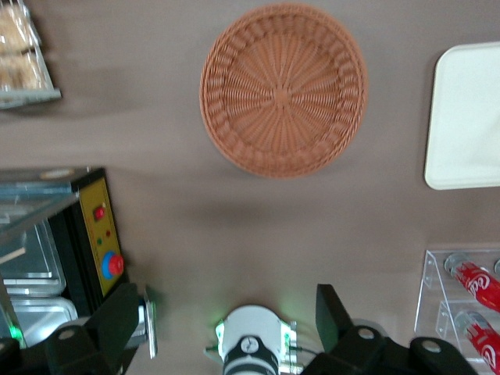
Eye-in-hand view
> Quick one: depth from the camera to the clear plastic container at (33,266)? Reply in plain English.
Roughly 60.2 centimeters from the viewpoint.
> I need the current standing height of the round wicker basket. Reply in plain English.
Its top is 5.9 centimeters up.
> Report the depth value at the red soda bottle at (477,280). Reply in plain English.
It's roughly 59.9 centimeters from the lens.
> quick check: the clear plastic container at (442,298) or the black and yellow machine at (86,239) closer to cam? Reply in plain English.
The black and yellow machine is closer.
